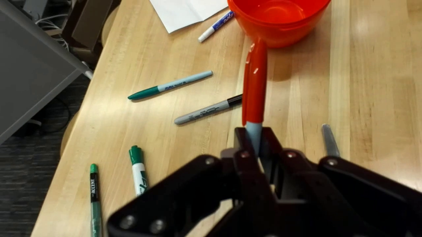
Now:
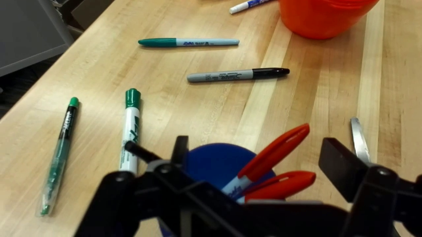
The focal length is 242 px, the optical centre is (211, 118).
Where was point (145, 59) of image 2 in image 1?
[137, 111]
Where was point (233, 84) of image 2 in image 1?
[215, 116]
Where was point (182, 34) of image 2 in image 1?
[162, 78]
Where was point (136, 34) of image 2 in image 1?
[124, 89]
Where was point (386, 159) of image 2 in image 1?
[358, 156]
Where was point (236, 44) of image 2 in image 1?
[210, 74]
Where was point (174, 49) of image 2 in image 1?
[159, 95]
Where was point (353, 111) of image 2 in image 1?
[325, 115]
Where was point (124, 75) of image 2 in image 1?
[125, 132]
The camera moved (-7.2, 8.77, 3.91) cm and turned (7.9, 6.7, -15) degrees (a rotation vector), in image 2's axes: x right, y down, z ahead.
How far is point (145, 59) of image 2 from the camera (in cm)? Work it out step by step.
Same point in image 1: (137, 111)
Lens distortion: small
Without the rotation = (137, 111) rotated by (-7.9, -6.7, 15) degrees = (105, 121)
Shift in y = 121 - 59 = 62 px
Pixels from centre = 121 - 118 = 3 px
Depth = (focal length * move down - pixels from centre * move ahead) / shift = (242 * 8.77 - 3 * 3.91) / 62 = (2122.34 - 11.73) / 62 = 2110.61 / 62 = 34.0 cm
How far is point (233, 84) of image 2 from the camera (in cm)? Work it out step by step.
Same point in image 1: (215, 116)
Lens distortion: small
Without the rotation = (215, 116) rotated by (-7.9, -6.7, 15) degrees = (183, 147)
Shift in y = 147 - 84 = 63 px
Pixels from centre = 147 - 118 = 29 px
Depth = (focal length * move down - pixels from centre * move ahead) / shift = (242 * 8.77 - 29 * 3.91) / 63 = (2122.34 - 113.39) / 63 = 2008.95 / 63 = 31.9 cm
